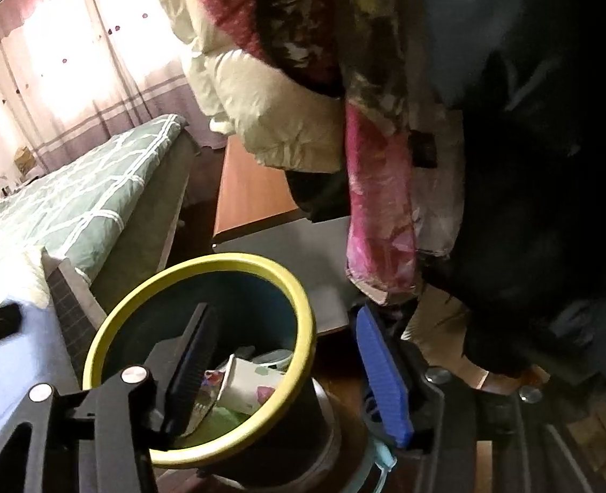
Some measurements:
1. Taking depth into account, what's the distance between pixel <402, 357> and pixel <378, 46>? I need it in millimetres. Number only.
143
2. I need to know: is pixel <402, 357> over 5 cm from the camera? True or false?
true
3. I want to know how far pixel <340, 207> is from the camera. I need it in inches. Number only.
16.6
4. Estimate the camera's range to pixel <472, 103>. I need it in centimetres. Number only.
11.6
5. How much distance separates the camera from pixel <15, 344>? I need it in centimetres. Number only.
23.3
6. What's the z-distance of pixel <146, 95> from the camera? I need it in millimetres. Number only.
2452
